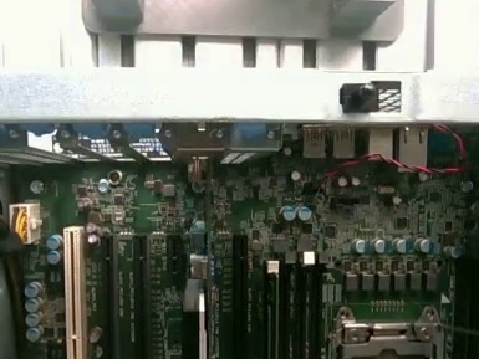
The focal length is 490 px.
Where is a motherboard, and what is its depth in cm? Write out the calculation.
Location: (299, 263)
Endpoints: (25, 284), (454, 285)
Span in pixels = sqrt((454 - 25)^2 + (285 - 284)^2) = 429 px
Actual span ≈ 27.2 cm
Depth = focal length * actual span / span in pixels = 490 * 27.2 / 429 = 31.1 cm
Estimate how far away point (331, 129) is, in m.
0.286
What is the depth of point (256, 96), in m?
0.154
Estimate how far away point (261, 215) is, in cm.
30.7
